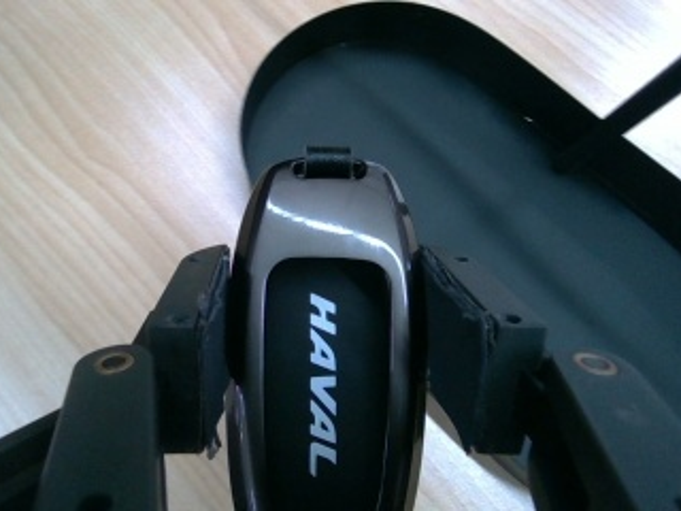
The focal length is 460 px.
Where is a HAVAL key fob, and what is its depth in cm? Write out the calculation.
Pixel: (326, 392)
Endpoints: (230, 330), (409, 330)
Size in the image = 409 - 230 = 179 px
Real size: about 3.5 cm
Distance = focal length * real size / size in the image = 460 * 3.5 / 179 = 9.0 cm
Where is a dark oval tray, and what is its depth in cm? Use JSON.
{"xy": [390, 81], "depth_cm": 26.8}
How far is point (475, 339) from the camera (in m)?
0.073
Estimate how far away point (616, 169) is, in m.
0.239
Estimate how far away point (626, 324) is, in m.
0.230
